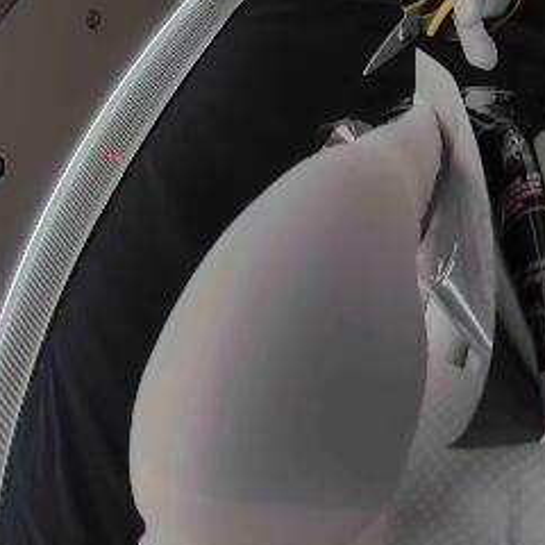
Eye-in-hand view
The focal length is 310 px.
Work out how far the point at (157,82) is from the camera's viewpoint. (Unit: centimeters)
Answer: 119.8 centimeters
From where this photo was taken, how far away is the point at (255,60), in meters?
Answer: 1.072 meters
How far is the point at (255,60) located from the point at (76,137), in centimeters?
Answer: 74.3 centimeters
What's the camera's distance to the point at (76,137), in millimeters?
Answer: 1046 millimeters
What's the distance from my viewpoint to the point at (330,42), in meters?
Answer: 0.919 meters
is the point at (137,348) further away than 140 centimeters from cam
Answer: no
